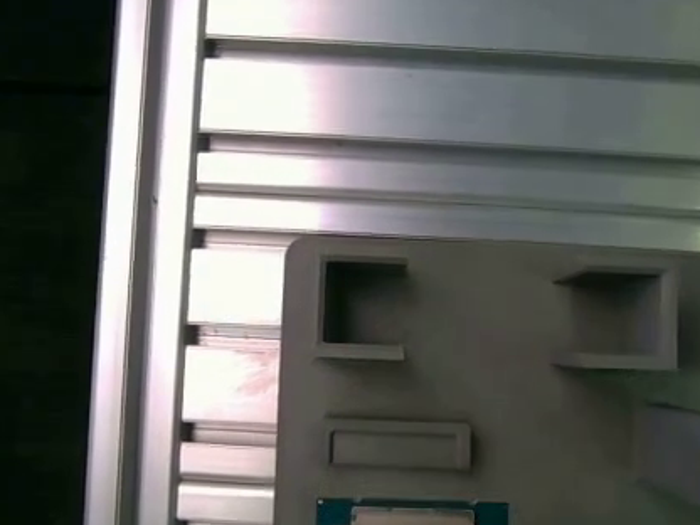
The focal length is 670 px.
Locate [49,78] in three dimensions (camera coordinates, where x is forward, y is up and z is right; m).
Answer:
(1.152, 0.305, -0.500)

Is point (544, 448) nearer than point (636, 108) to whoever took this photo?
Yes

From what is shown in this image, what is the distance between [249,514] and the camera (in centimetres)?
26.4

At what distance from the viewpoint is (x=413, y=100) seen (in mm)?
282

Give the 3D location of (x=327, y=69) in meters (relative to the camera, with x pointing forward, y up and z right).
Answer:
(0.285, 0.079, -0.009)

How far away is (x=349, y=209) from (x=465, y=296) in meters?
0.060

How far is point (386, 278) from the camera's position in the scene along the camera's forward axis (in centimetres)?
26.9

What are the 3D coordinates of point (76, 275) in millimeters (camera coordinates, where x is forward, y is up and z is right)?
(1122, -22, -454)

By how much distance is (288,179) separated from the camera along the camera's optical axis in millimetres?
281

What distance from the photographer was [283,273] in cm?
27.1

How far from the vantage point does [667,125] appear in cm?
27.8

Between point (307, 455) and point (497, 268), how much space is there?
4.18 inches

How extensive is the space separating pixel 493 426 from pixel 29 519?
106.9 cm

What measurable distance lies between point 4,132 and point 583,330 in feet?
3.754

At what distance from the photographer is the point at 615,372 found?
0.260 meters

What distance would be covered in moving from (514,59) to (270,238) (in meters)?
0.126

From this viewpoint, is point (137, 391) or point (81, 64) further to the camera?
point (81, 64)

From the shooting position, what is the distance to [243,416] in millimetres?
269

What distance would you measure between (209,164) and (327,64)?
6.5 centimetres

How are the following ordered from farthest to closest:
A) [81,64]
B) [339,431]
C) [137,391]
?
[81,64]
[137,391]
[339,431]

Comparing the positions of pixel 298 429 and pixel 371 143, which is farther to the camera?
pixel 371 143

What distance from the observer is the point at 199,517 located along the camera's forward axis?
0.265 m

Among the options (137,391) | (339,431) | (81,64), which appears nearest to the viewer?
(339,431)
